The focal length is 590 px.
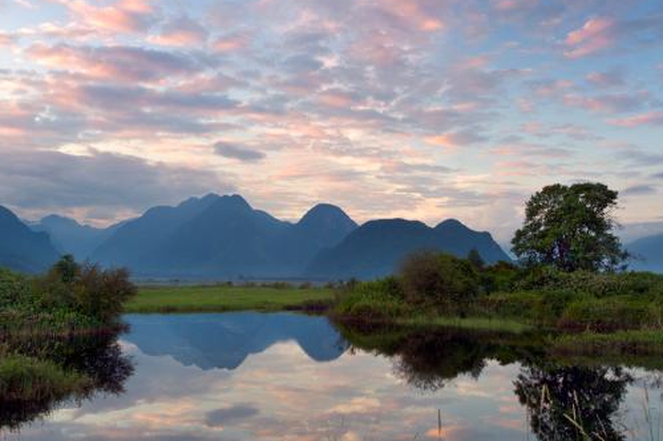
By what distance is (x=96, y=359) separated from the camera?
34015mm

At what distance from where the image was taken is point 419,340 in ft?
147

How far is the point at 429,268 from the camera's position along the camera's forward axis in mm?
58605

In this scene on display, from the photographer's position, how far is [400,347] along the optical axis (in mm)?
41576

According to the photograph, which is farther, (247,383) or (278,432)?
(247,383)

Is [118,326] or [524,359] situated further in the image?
[118,326]

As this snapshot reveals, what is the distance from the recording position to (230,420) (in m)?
21.3

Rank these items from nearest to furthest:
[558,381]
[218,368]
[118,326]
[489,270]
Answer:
[558,381] < [218,368] < [118,326] < [489,270]

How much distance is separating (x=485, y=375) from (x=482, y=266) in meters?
44.1

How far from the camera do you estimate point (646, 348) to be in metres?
38.5

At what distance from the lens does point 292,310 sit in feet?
243

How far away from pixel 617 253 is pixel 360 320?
28.5m

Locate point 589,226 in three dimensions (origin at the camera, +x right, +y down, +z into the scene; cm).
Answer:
(2821, 65, 6464)

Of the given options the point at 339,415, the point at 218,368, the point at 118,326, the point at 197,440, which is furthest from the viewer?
the point at 118,326

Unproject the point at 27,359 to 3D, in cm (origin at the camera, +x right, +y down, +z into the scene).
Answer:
(-1277, 583, 2489)

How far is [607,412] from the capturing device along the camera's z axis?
72.8 feet

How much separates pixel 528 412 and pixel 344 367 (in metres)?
13.6

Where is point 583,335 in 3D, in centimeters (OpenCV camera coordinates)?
(1705, 776, 4011)

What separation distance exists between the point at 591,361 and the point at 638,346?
702 centimetres

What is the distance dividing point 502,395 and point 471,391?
59.8 inches

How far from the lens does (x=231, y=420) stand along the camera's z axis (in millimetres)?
21332

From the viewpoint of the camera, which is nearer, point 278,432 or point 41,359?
point 278,432

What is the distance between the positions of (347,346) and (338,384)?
14845 millimetres
